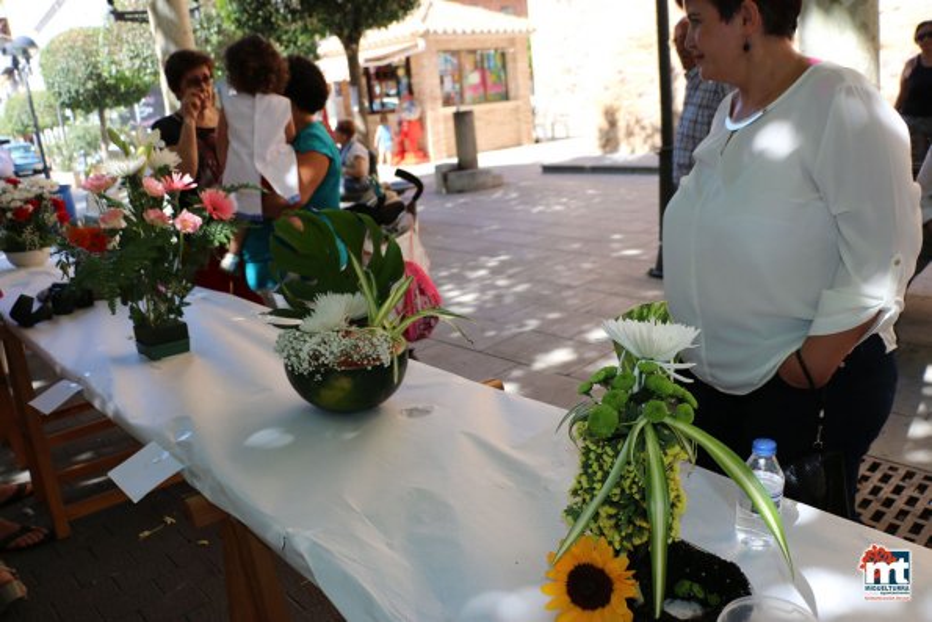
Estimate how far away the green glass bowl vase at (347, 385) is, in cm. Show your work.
Opposite edges: (288, 381), (408, 364)
True size ≈ 27.2 cm
Size in pixels = sqrt((408 - 288)^2 + (381 - 364)^2) = 121 px
Focal length ≈ 770 px
Distance = focal length * true size / size in pixels = 770 * 27.2 / 121 = 173.1 cm
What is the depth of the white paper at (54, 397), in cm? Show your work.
Opposite edges: (37, 410), (76, 382)
True size ≈ 13.8 cm
Size in pixels = sqrt((76 - 37)^2 + (410 - 382)^2) = 48 px
Distance = focal length * true size / size in pixels = 770 * 13.8 / 48 = 221.4 cm
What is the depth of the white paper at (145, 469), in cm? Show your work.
Opposite edges: (119, 490), (170, 452)
True size ≈ 13.5 cm
Size in pixels = sqrt((170 - 119)^2 + (490 - 452)^2) = 64 px
Distance = focal length * true size / size in pixels = 770 * 13.5 / 64 = 162.4 cm
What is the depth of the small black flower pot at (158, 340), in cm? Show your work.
Opposite edges: (134, 340), (190, 340)
True size ≈ 16.5 cm
Size in pixels = 190 - 134 = 56 px
Distance = focal length * true size / size in pixels = 770 * 16.5 / 56 = 226.9 cm
